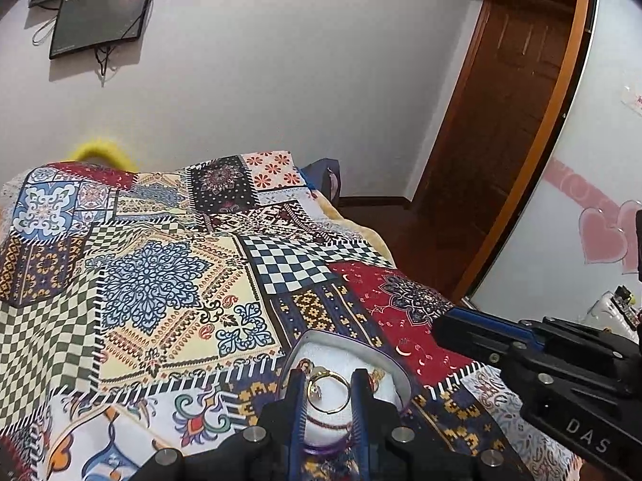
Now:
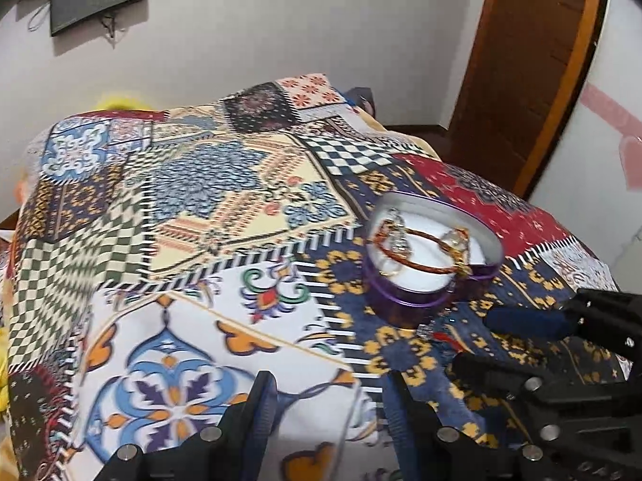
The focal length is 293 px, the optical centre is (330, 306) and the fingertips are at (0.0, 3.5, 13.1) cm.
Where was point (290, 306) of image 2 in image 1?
[213, 435]
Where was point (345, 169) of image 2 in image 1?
[281, 286]
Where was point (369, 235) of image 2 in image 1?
[289, 368]
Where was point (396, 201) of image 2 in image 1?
[319, 338]
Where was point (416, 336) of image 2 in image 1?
[319, 470]
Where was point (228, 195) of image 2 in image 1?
[168, 312]
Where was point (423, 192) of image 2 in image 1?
[352, 316]
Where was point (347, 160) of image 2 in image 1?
[284, 275]
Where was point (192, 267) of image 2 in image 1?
[134, 384]
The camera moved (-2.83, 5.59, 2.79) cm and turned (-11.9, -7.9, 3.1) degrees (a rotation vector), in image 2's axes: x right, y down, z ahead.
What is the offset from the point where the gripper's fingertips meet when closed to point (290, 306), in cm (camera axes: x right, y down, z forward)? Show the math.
In image 1: (213, 435)
Lens distortion: too large to triangulate
Depth ≈ 18.2 cm
Right of the camera = (x − centre x) × depth ÷ focal length = (290 − 330) × 18.2 ÷ 293 = -2.5 cm
Down from the camera = (y − centre y) × depth ÷ focal length = (306 − 306) × 18.2 ÷ 293 = 0.0 cm
Offset = (right, down, depth) − fingertips = (-2.5, 0.0, 18.2) − (0.0, 3.5, 13.1) = (-2.5, -3.5, 5.1) cm
Between the fingers? no
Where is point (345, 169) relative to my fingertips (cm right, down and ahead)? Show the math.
In image 1: (281, 286)
Lens distortion: too large to triangulate
Depth ≈ 27.4 cm
Right of the camera ≈ 1.5 cm
Down from the camera ≈ -13.9 cm
Offset = (right, down, depth) − fingertips = (1.5, -13.9, 27.4) − (0.0, 3.5, 13.1) = (1.5, -17.4, 14.3) cm
Between the fingers? no
